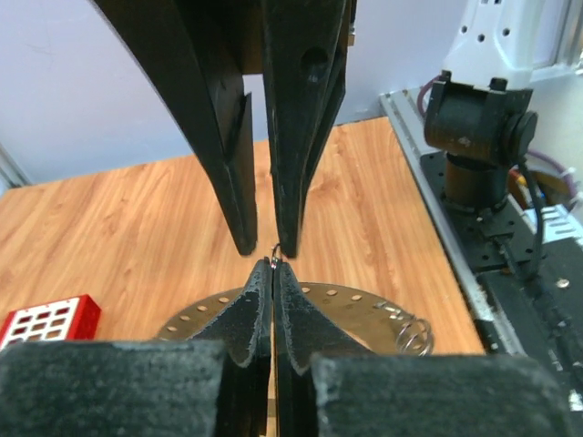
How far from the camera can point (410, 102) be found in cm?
65.8

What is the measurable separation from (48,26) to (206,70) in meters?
0.662

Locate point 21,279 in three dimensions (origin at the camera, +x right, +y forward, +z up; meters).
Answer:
(-0.365, 0.515, -0.083)

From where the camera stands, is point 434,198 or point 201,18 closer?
point 201,18

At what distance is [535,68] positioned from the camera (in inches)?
25.88

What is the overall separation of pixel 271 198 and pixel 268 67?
0.426 metres

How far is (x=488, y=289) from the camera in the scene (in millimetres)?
369

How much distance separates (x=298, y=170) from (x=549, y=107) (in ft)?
1.929

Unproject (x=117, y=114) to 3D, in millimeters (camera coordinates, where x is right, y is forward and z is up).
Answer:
(-317, 703, 189)

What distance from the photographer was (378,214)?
0.473 meters

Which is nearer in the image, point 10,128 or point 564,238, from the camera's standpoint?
point 564,238

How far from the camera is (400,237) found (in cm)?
43.9

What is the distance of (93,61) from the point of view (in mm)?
643

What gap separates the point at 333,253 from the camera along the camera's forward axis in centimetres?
44.1

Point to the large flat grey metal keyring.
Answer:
(345,303)

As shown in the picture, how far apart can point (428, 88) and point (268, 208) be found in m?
0.370

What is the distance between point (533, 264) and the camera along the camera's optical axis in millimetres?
367
